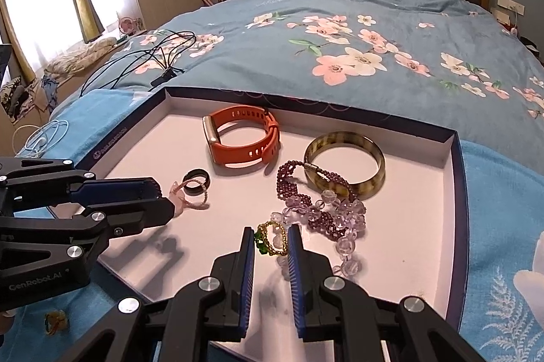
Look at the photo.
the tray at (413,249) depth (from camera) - 13.9 centimeters.
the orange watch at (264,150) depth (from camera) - 19.5 centimeters.
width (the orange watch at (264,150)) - 5.8 centimeters.
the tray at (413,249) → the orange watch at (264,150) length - 12.6 centimeters.
